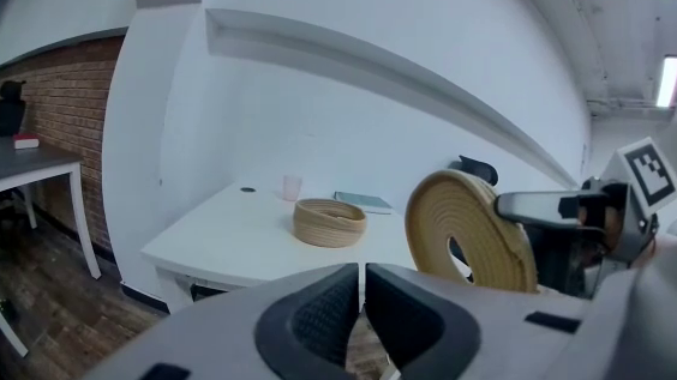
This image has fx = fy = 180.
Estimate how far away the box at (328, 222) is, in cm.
46.8
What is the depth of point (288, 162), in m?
0.809
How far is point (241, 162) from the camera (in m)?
0.746
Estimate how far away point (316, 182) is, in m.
0.862
